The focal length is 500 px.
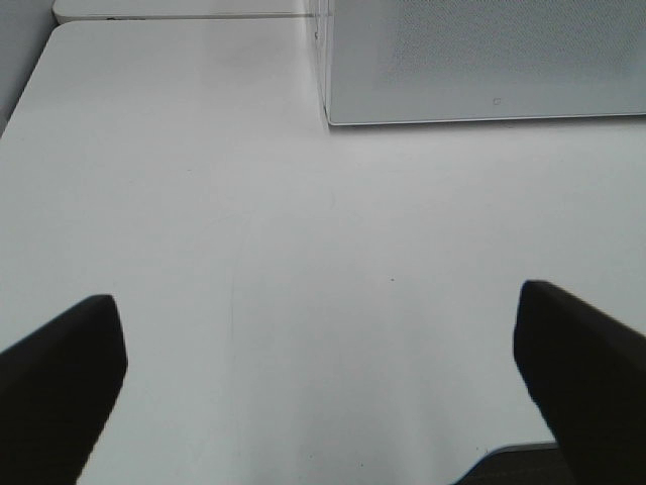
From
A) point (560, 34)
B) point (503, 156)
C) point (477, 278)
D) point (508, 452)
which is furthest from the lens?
point (503, 156)

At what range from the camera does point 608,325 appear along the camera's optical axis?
96mm

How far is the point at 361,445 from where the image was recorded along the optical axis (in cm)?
34.4

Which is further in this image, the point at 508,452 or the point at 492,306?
the point at 492,306

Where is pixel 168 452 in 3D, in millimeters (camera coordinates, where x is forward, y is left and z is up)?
(340, 104, -157)

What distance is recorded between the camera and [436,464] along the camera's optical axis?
1.106 ft

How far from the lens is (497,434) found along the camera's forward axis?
350 millimetres

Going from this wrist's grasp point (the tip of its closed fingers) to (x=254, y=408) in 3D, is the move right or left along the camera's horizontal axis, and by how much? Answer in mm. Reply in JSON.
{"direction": "left", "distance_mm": 48}

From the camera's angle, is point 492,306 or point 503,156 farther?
point 503,156

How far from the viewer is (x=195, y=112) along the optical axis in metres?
0.581

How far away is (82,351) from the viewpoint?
101mm

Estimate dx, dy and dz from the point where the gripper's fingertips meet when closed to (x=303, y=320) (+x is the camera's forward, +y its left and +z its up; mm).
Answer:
(285, 14, -50)

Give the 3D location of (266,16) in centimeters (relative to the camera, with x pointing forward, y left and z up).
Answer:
(73.0, 7.9, 29.7)

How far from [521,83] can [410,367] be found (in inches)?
12.46

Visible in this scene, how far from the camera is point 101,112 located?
58.0 centimetres

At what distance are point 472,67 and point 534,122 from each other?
124mm

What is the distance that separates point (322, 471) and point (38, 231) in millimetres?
331

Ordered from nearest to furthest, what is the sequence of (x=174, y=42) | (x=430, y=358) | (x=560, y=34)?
1. (x=430, y=358)
2. (x=560, y=34)
3. (x=174, y=42)

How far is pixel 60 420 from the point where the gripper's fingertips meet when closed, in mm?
56

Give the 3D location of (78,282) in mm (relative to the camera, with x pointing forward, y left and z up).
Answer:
(428, 207, -53)

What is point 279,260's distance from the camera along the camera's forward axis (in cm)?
44.5

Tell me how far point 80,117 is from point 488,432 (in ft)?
1.714

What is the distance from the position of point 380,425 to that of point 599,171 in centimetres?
35.4

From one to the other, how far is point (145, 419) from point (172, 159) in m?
0.273

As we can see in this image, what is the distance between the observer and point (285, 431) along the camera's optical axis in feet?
1.145

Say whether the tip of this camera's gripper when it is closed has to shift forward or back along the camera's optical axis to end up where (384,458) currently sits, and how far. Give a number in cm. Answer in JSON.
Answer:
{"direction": "forward", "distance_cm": 21.8}

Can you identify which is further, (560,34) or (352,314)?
(560,34)
